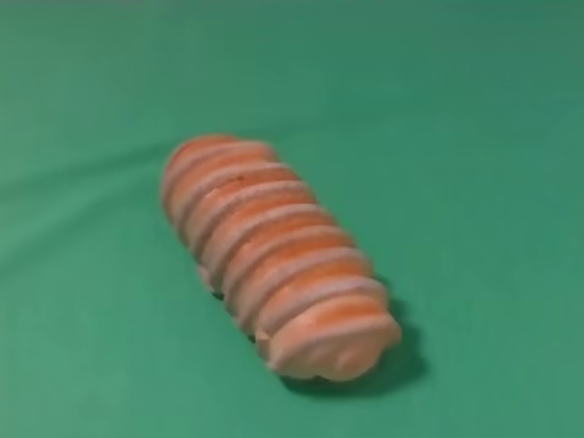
### Distance between point [54, 242] and point [370, 88] please
(in cm)
20.8 cm

### Please give distance of point [515, 394] from point [431, 2]. (in cm)
31.6 cm

### Find out if point [154, 210] is farther than 76 cm from the camera
No

### Farther one, point [431, 2] or point [309, 378]?
Point [431, 2]

### From this vantage point, how far off is point [70, 4] (cm)?
69.5 cm

### In this photo, does point [515, 394] lie less than 30 cm from the point the shot was taken from?
No

### Which sits in front relative to the camera, point [54, 242] or point [370, 88]?
Point [54, 242]

